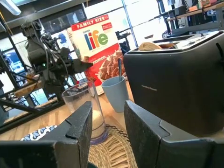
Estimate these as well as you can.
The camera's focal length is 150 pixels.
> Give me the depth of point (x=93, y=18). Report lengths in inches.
It's about 25.4 inches away.
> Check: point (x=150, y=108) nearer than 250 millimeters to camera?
No
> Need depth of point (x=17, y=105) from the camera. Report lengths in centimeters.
It's 65.0 centimeters away.
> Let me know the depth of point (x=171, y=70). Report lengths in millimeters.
Somewhere near 275 millimeters.
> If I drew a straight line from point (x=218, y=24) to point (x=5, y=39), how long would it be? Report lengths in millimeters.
The distance is about 3852 millimeters.
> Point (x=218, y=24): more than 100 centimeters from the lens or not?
Yes
